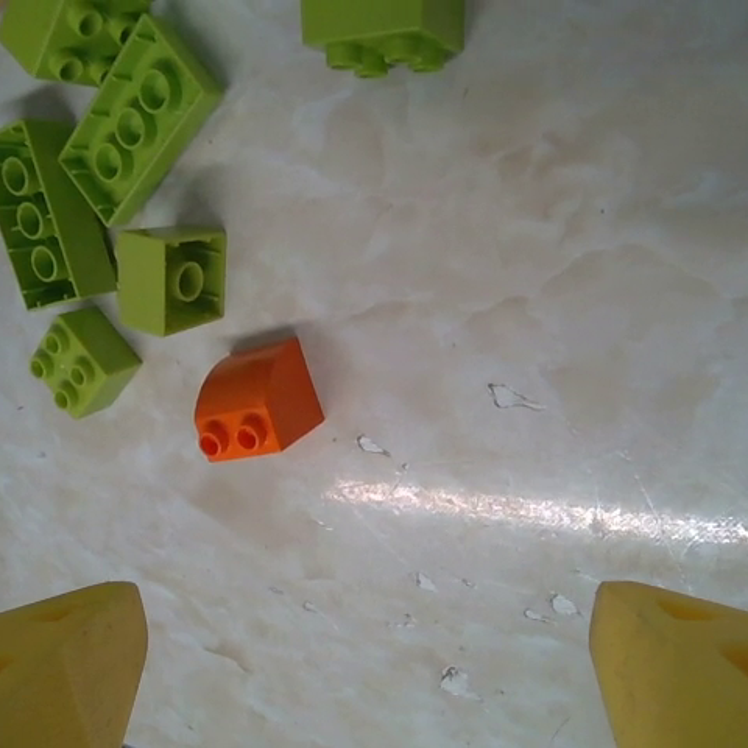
What planar nudge makes the fingers point straight at the green lego at [50, 229] in centimetres? Reply in plain English. -> 11.6 centimeters to the left and 2.5 centimeters up, then it's aligned.
lateral offset of the orange lego at [259, 404] from the gripper fingers in centimetres? Answer in a sentence. -> My estimate is 3.3 centimeters to the left.
How far forward must the end effector still travel before its fingertips draw even with the orange lego at [259, 404] in centimetres? Tell me briefly. -> 10.2 centimeters from the fingertips.
What's the depth of the green lego at [50, 229] in this frame in centimetres? Answer in a sentence. -> I'd say 22.4 centimeters.
